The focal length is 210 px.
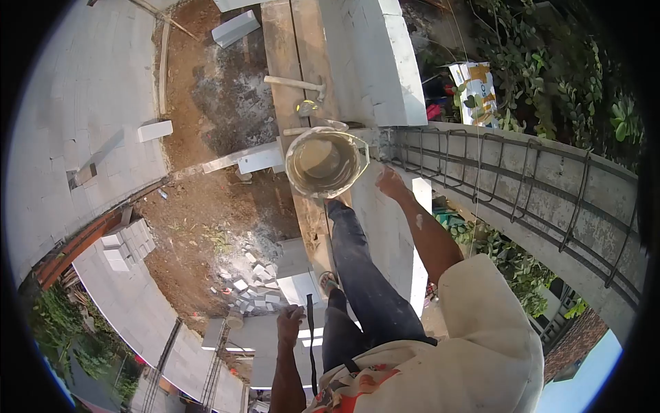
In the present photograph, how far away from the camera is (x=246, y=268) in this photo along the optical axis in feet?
10.194

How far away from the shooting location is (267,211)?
2.801 m

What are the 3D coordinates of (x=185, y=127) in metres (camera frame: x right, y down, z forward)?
(-1.991, -1.057, 2.246)

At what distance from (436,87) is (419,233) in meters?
2.721

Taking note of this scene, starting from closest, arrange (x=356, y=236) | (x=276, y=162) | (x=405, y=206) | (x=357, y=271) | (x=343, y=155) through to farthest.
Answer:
(x=405, y=206) → (x=357, y=271) → (x=356, y=236) → (x=343, y=155) → (x=276, y=162)

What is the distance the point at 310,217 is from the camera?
3.571ft

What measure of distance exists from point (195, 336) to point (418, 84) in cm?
642.7

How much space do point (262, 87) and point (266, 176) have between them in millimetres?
1199

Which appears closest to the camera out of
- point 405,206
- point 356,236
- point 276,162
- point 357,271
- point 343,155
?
point 405,206

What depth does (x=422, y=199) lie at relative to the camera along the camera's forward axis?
878mm

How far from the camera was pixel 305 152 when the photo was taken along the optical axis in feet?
3.123

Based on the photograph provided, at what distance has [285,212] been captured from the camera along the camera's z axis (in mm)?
2853

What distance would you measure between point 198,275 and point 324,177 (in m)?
3.459

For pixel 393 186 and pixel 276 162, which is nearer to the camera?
pixel 393 186

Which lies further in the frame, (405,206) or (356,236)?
(356,236)

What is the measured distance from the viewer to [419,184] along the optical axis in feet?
2.759

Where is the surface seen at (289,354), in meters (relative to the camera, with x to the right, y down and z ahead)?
(-0.113, 0.404, 0.463)

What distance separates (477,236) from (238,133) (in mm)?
3113

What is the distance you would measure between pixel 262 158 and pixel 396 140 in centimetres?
73.3

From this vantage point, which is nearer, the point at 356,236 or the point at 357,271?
the point at 357,271

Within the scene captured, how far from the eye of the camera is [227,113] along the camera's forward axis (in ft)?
7.551

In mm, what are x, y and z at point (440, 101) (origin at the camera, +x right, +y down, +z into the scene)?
(1411, -1334, 2222)

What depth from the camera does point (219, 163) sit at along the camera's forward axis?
69.36 inches
